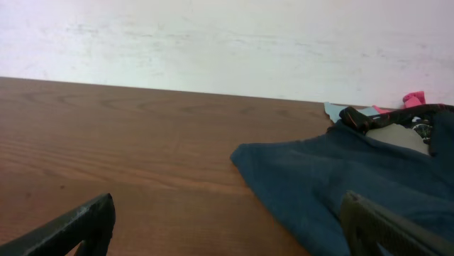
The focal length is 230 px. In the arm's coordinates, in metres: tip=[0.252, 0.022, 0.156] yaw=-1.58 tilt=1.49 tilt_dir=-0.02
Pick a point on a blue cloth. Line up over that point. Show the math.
Blue cloth: pixel (300, 174)
Spot straight below the gripper: below the image
Offset right in the image ≈ 0.110 m
Offset up in the image ≈ 0.186 m
Image right, in the arm's axes = (cos(yaw), sin(yaw)) = (cos(-1.58), sin(-1.58)) = (-0.009, -1.000)
Image up, in the arm's axes = (-sin(yaw), cos(yaw)) = (1.000, -0.009)
Move = offset right · image right + offset up · image up = 0.110 · (-0.009, -1.000) + 0.186 · (1.000, -0.009) = (0.185, -0.112) m
Target = tip + move = (0.252, 0.022) + (0.185, -0.112) = (0.437, -0.090) m
Distance to move = √(0.185² + (-0.112)²) = 0.216 m
Lined up before the move (within 0.02 m)? 0.216 ≥ 0.02, so no
